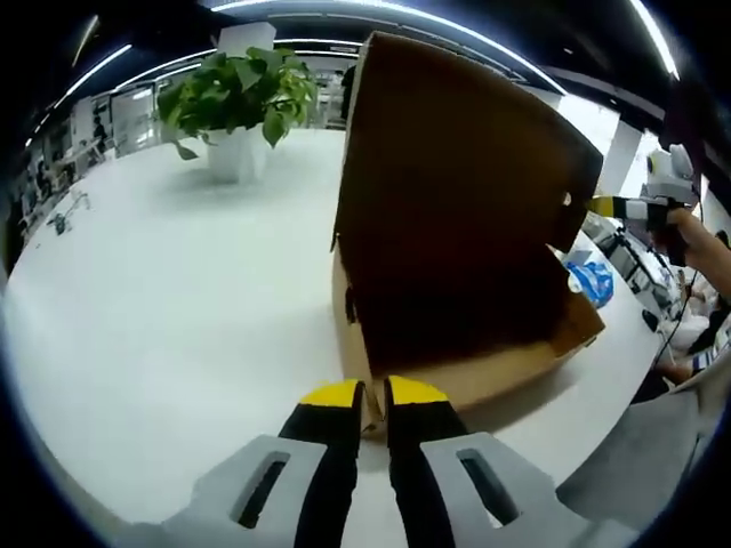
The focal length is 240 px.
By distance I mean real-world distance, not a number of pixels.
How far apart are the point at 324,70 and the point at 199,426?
716.4 cm

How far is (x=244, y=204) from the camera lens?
37.9 centimetres

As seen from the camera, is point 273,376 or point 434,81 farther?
point 273,376

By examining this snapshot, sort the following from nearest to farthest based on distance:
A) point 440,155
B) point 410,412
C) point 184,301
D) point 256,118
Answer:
point 410,412, point 440,155, point 184,301, point 256,118

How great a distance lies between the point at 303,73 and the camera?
388 mm

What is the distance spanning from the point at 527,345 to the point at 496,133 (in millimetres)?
252

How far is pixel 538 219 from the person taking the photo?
24.3 centimetres

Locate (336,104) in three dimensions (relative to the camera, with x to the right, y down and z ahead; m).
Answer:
(-0.460, -2.031, 2.389)

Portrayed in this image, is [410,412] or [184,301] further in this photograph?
[184,301]

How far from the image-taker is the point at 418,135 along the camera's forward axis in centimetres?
15.7

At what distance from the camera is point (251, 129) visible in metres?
0.365

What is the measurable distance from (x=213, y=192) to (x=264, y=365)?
398mm

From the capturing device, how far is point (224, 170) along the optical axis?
416 millimetres

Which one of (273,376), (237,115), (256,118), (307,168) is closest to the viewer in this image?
(273,376)

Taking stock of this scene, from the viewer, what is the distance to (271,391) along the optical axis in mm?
180

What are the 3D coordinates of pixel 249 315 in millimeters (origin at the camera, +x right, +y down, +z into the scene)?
(-133, 46, 229)

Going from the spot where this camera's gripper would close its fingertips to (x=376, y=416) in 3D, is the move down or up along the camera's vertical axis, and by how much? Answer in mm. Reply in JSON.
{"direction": "down", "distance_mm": 23}

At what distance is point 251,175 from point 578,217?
0.601 m

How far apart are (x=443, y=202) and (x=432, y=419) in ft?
0.571

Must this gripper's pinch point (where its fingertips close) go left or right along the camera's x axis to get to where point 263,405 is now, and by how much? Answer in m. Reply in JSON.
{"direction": "left", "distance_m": 0.093}

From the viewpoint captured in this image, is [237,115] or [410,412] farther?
[237,115]

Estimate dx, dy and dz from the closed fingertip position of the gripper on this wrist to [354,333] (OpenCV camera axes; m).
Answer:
(-0.010, -0.012, 0.020)

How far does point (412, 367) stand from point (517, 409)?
134 mm

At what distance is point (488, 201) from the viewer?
0.207 meters

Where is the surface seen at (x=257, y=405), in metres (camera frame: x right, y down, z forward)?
(-0.100, 0.115, 0.167)

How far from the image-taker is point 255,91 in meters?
0.297

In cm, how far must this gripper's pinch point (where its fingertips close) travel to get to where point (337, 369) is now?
9.9
